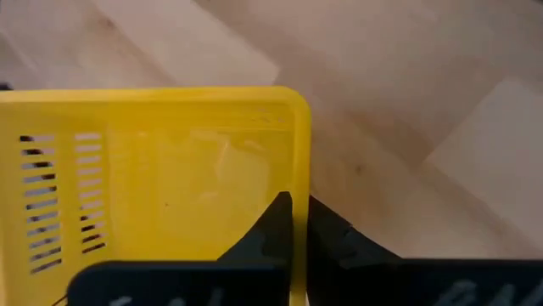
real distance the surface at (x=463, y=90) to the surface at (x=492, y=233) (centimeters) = 5.6
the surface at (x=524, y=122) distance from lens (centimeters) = 9.7
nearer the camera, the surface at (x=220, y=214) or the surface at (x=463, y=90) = surface at (x=463, y=90)
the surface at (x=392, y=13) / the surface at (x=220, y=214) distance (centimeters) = 13.0
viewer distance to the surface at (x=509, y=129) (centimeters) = 9.9
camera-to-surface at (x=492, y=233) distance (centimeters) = 10.4
